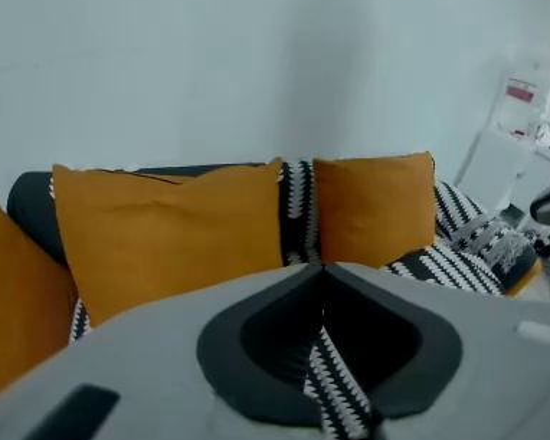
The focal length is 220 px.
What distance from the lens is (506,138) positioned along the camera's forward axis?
707mm

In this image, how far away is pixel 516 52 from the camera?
0.509m

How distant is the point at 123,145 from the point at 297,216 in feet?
1.740

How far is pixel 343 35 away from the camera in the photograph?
1.390 ft

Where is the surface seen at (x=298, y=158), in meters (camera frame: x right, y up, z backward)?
(0.071, 0.191, -0.665)

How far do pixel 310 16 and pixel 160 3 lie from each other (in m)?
0.358

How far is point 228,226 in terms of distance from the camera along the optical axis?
1.600 ft

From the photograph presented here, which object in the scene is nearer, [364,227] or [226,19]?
[226,19]

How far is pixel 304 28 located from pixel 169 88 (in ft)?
1.205

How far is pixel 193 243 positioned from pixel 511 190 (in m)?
1.554

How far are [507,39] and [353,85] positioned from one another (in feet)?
3.559

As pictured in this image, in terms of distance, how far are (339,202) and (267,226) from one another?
0.211 meters

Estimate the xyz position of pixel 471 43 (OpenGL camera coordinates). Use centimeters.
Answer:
(81.5, 70.3, -47.3)

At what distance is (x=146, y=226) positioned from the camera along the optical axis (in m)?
0.443

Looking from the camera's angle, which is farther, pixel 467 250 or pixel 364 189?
pixel 467 250

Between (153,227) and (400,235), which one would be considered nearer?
(153,227)

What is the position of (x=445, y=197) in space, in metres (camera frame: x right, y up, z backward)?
(0.747, 0.060, -0.786)

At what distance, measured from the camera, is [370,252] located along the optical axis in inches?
25.30

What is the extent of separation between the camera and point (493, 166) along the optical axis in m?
0.823

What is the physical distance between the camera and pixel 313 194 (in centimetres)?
67.8

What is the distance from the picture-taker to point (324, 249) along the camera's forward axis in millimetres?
659
